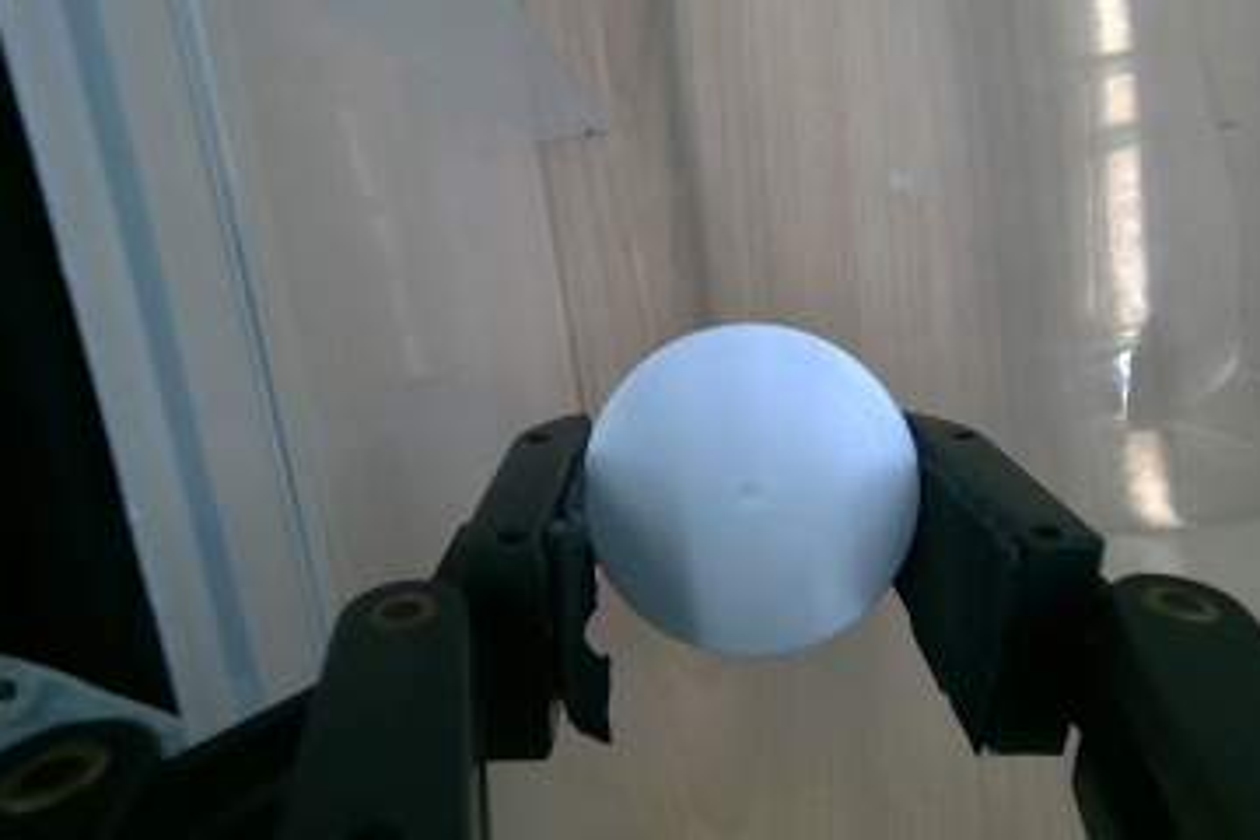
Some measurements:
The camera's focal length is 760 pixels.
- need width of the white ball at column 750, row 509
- Probably around 3.9 centimeters.
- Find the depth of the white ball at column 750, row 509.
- Its depth is about 8.7 centimeters.
